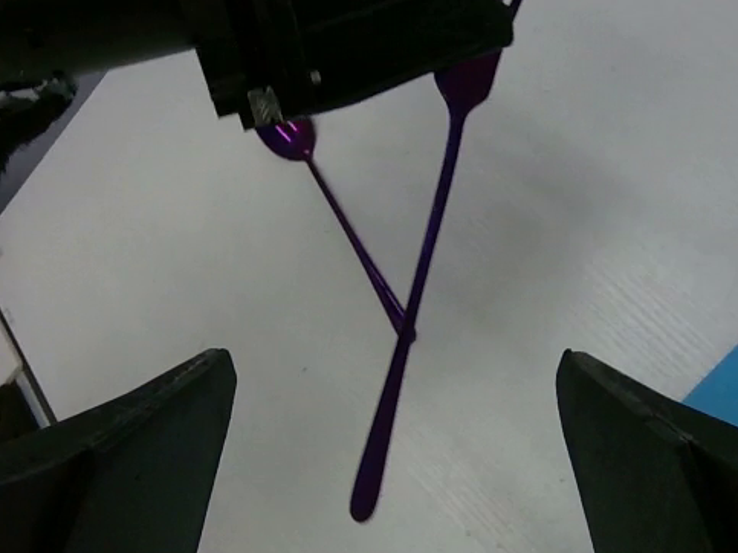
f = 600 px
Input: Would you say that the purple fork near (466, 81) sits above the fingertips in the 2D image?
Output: yes
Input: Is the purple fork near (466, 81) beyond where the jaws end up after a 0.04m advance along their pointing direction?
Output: yes
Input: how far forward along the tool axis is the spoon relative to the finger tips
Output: 0.259m
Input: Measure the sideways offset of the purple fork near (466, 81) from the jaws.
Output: right: 0.025m
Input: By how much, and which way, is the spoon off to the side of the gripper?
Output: left: 0.071m
